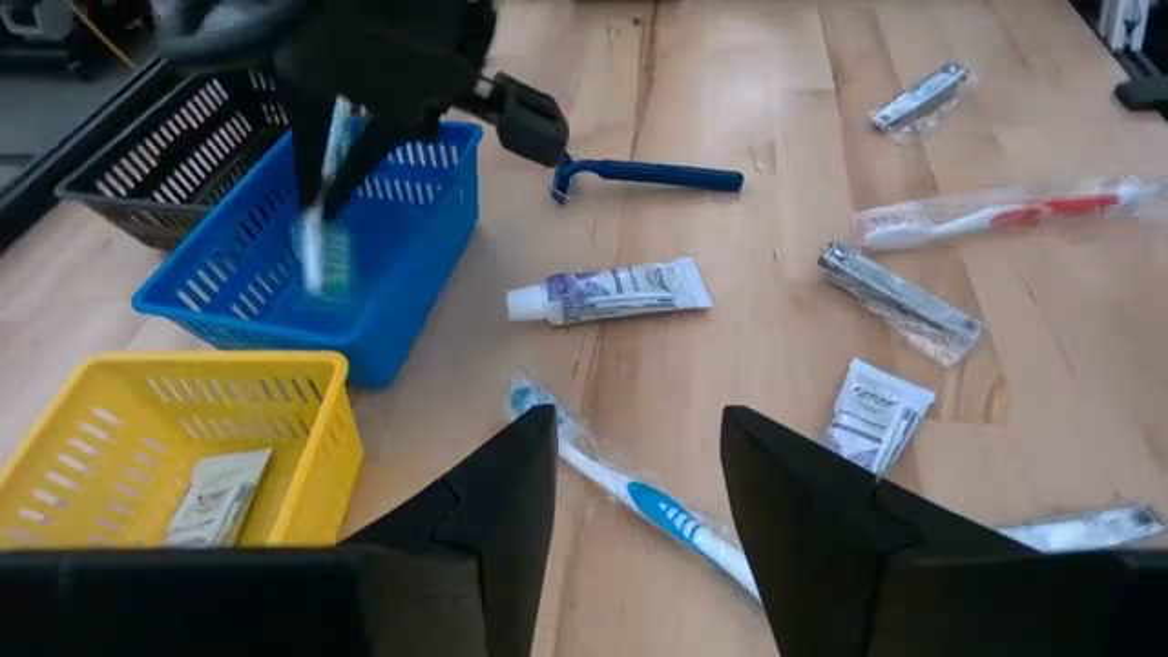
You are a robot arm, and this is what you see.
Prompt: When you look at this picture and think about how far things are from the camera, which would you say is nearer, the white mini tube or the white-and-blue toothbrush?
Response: The white-and-blue toothbrush is the nearer one.

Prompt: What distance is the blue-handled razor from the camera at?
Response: About 35.7 centimeters from the camera.

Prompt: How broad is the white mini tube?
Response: It measures about 2.4 centimeters.

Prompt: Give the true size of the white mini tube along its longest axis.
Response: I make the white mini tube about 10.1 centimeters.

